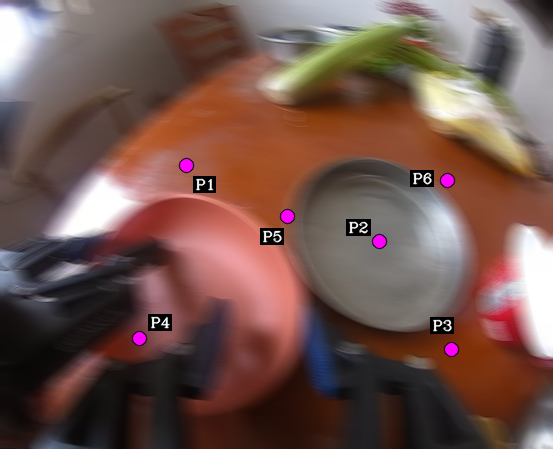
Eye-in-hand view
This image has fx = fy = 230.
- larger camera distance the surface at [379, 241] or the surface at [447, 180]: the surface at [447, 180]
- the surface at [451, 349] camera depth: 0.111m
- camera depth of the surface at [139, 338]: 0.118m
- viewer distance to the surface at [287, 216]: 0.175m
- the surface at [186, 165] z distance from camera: 0.215m
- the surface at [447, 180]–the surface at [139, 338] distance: 0.309m
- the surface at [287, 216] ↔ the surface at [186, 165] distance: 0.120m
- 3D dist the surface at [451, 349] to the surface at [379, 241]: 0.101m
